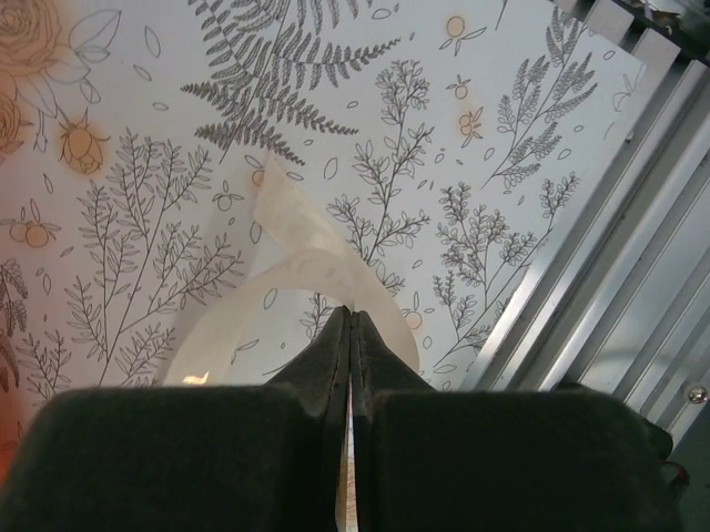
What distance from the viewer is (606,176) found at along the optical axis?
8.28 inches

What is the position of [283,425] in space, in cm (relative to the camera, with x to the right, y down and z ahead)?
(-0.6, 1.4, 3.8)

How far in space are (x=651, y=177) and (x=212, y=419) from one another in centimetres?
24.3

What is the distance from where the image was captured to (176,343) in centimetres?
20.8

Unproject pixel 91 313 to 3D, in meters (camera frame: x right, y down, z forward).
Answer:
(-0.124, 0.023, 0.203)

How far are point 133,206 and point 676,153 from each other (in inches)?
10.15

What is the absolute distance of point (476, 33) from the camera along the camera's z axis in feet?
0.634

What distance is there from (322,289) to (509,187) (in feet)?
0.332

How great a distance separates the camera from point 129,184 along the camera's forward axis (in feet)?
0.636

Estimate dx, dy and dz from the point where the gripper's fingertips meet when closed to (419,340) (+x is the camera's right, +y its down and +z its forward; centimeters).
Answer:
(3.3, 1.9, 6.7)

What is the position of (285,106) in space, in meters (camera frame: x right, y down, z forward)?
(-0.032, -0.070, 0.193)

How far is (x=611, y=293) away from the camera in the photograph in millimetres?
220

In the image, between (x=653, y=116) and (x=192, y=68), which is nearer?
(x=192, y=68)

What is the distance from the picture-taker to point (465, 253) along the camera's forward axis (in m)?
0.211

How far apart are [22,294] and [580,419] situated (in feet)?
0.781

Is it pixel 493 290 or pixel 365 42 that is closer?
pixel 365 42

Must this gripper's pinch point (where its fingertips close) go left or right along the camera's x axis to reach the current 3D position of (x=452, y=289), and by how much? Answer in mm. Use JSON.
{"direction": "right", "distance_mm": 48}

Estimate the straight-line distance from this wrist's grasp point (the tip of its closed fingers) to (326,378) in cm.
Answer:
6.2

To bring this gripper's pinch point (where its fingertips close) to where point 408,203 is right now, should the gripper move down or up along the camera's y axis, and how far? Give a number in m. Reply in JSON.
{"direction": "up", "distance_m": 0.048}

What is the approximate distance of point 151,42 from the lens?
0.185 meters

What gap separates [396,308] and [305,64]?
11.9 cm

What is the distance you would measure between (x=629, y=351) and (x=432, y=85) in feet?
0.556

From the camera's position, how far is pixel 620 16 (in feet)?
0.666

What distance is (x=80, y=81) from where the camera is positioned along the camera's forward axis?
185 mm

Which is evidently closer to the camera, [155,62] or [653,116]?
[155,62]
